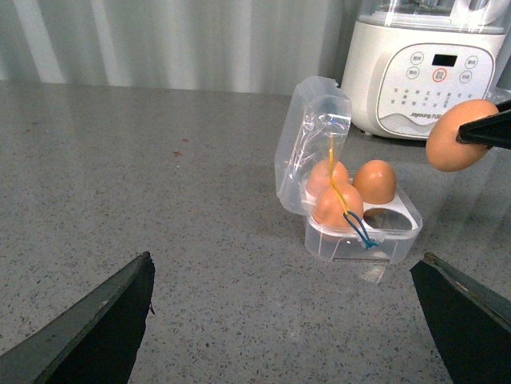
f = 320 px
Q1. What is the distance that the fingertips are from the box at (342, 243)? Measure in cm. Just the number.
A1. 17.8

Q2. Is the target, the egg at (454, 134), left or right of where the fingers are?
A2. right

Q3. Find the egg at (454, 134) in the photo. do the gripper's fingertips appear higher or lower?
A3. lower

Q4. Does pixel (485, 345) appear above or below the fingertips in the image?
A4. below

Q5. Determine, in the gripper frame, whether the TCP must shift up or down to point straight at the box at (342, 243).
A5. down

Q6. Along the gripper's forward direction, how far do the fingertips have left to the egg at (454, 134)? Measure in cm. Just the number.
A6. 14.8

